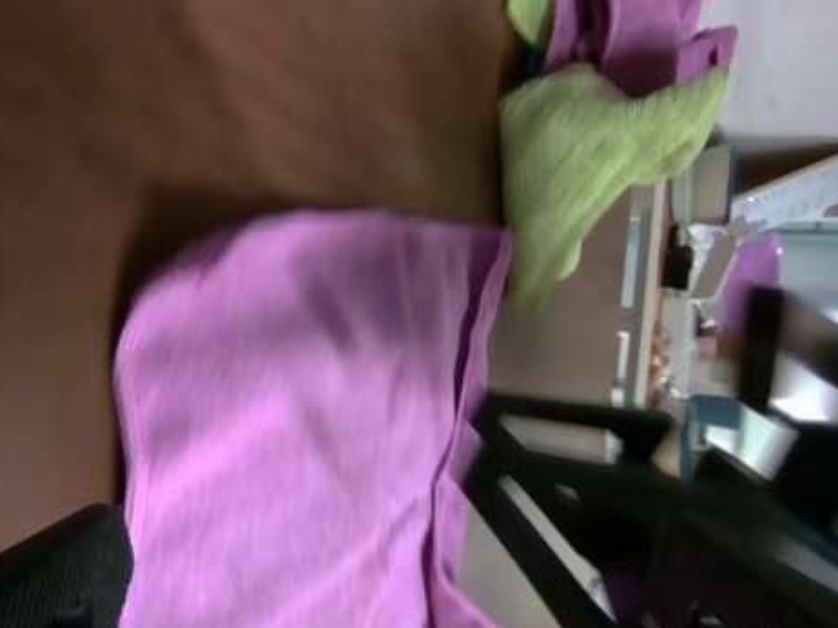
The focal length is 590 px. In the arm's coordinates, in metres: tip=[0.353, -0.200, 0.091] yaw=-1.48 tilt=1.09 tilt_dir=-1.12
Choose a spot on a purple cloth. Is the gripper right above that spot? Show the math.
Purple cloth: pixel (628, 35)
Where the gripper would land: (18, 431)
Offset right in the picture ≈ 0.351 m
Offset up in the picture ≈ 0.186 m
Picture right, in the arm's axes = (cos(yaw), sin(yaw)) = (cos(-1.48), sin(-1.48)) = (0.091, -0.996)
Picture up, in the arm's axes = (-sin(yaw), cos(yaw)) = (0.996, 0.091)
Move = offset right × picture right + offset up × picture up = 0.351 × (0.091, -0.996) + 0.186 × (0.996, 0.091) = (0.217, -0.333) m
New position = tip + move = (0.353, -0.200) + (0.217, -0.333) = (0.570, -0.533) m
Length of the move = √(0.217² + (-0.333)²) = 0.397 m
Lined up (within 0.02 m)? 0.397 ≥ 0.02, so no
